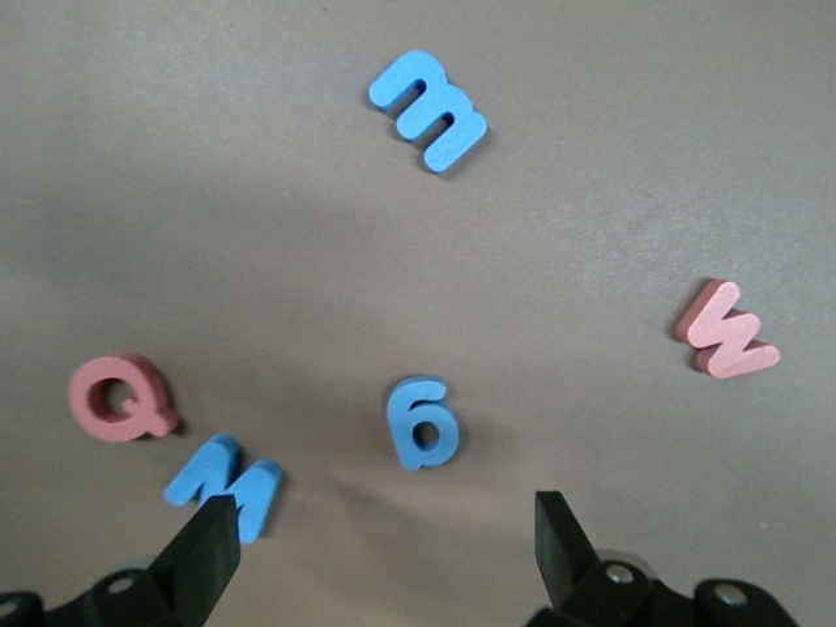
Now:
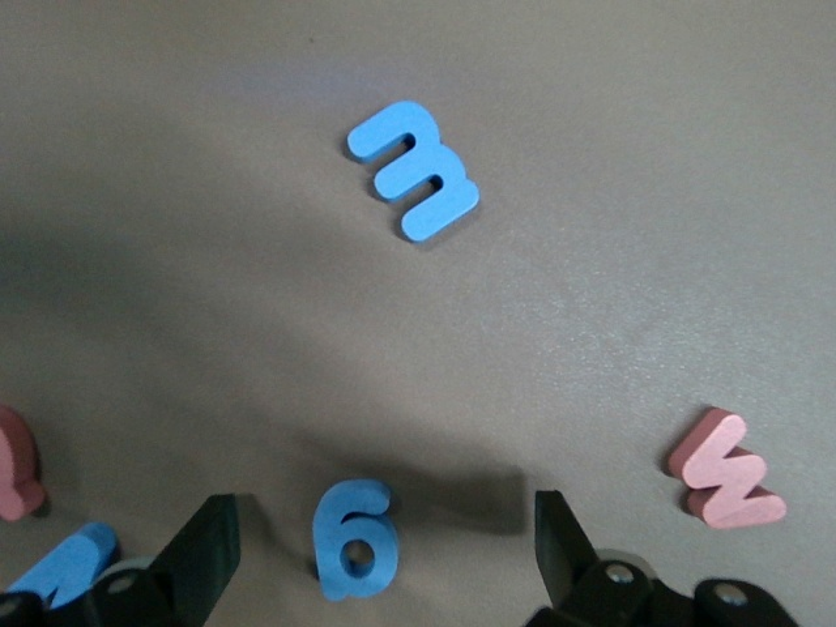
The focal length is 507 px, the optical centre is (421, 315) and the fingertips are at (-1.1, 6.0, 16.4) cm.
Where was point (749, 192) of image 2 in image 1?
[730, 82]
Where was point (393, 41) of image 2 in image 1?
out of view
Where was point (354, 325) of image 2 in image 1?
[397, 251]
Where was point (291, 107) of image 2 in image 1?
[317, 72]
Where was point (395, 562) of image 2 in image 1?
[456, 435]
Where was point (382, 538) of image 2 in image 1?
[443, 418]
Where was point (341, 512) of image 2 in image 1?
[408, 402]
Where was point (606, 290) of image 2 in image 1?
[607, 190]
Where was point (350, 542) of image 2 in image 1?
[418, 424]
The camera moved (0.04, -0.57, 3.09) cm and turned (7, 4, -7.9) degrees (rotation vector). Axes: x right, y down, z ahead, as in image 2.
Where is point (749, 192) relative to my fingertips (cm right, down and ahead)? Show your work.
Same point in image 1: (730, 82)
Lens distortion: small
Corrected for the turn = (730, 82) rotated by (-7, -4, 7.9) degrees = (695, 199)
Parallax in x = 695 − 749 = -54 px
Pixels from centre = 695 − 421 = 274 px
Depth = (focal length × move right − pixels from centre × move ahead) ÷ parallax = (507 × 0.04 − 274 × 3.09) ÷ (-54) = (20.28 − 846.66) ÷ (-54) = -826.38 ÷ (-54) = 15.3 cm
Right of the camera = (x − centre x) × depth ÷ focal length = (749 − 421) × 15.3 ÷ 507 = 9.9 cm
Down from the camera = (y − centre y) × depth ÷ focal length = (192 − 315) × 15.3 ÷ 507 = -3.7 cm
Offset = (right, down, depth) − fingertips = (9.9, -3.7, 15.3) − (-1.1, 6.0, 16.4) = (11.0, -9.7, -1.1) cm
Between the fingers? no
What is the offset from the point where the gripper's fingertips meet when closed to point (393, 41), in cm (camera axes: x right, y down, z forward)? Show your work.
Same point in image 1: out of view, so can't triangulate
Estimated depth ≈ 14.7 cm
Right of the camera = (x − centre x) × depth ÷ focal length = (393 − 421) × 14.7 ÷ 507 = -0.8 cm
Down from the camera = (y − centre y) × depth ÷ focal length = (41 − 315) × 14.7 ÷ 507 = -7.9 cm
Offset = (right, down, depth) − fingertips = (-0.8, -7.9, 14.7) − (-1.1, 6.0, 16.4) = (0.3, -13.9, -1.7) cm
Between the fingers? no
